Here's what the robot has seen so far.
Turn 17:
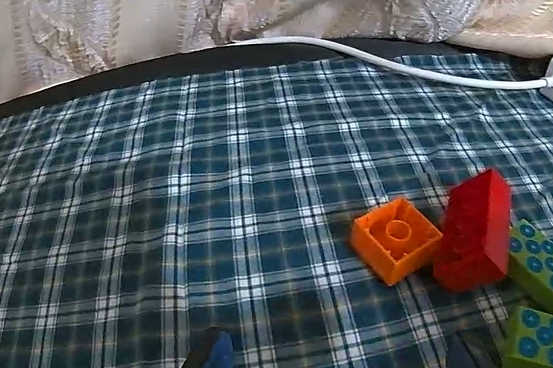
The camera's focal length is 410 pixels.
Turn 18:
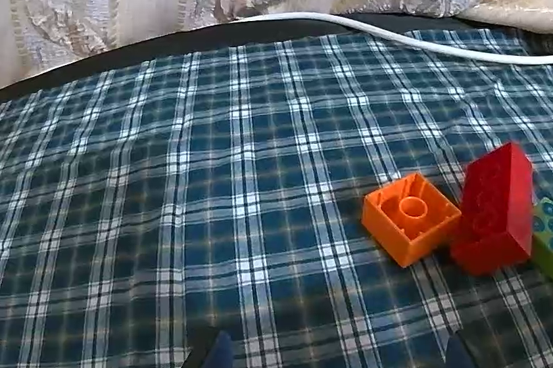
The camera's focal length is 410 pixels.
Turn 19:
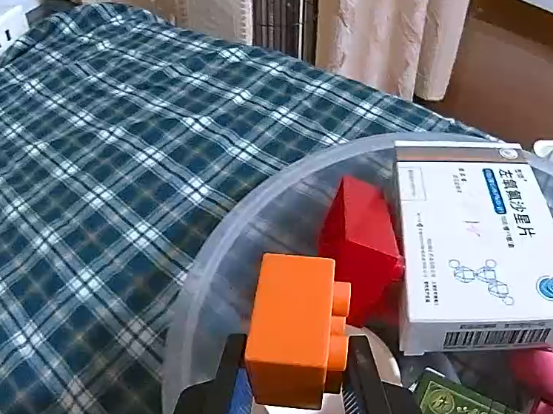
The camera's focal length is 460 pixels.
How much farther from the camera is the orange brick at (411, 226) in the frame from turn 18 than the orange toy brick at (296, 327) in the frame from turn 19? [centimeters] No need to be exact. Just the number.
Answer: 7
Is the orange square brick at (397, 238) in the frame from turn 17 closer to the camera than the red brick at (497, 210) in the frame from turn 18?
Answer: no
